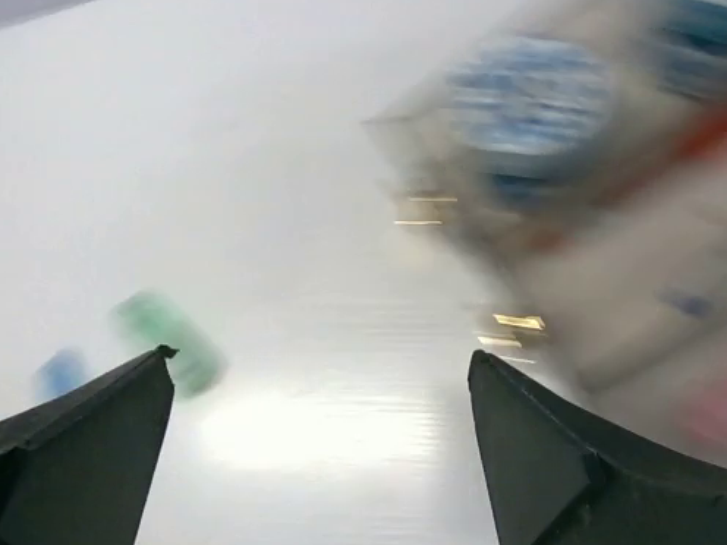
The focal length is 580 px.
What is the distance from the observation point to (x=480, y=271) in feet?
1.069

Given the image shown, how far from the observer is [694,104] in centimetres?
31.4

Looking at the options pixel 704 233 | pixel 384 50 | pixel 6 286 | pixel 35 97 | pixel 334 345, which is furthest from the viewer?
pixel 35 97

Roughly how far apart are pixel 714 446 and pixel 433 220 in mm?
181

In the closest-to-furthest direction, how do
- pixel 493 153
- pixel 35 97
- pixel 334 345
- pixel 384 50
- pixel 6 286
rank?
pixel 493 153
pixel 334 345
pixel 384 50
pixel 6 286
pixel 35 97

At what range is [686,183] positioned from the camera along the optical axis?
12.00 inches

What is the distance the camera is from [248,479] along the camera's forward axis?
1.098ft

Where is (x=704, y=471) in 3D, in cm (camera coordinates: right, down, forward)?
(4.5, 2.7, 7.7)

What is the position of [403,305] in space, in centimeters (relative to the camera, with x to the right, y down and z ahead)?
(2.3, 1.9, 33.4)

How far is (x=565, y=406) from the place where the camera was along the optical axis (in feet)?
0.346

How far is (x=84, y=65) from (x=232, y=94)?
15.4cm

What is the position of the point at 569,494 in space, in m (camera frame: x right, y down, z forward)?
(0.031, 0.033, 0.086)

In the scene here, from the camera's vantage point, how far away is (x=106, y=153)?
17.18 inches

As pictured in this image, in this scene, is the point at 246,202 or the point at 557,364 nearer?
the point at 557,364

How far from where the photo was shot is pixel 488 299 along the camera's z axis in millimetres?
320

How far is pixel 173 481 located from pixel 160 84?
29.1 centimetres

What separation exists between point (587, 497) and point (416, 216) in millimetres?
274

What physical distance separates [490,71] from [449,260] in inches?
4.16

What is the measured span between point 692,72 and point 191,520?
371 mm

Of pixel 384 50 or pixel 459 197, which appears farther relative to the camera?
pixel 384 50

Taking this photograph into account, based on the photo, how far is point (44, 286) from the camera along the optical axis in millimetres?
421

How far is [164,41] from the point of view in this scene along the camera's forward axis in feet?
1.472

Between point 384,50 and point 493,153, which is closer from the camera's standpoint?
point 493,153
